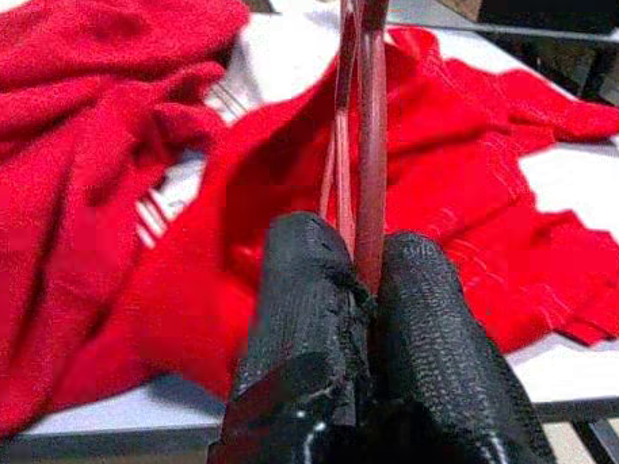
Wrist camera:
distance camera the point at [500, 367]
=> 6.4 cm.
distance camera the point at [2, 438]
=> 20.0 cm.
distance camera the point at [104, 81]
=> 28.0 cm.
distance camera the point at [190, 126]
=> 28.4 cm.
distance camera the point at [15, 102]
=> 24.1 cm.
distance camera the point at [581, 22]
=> 87.2 cm.
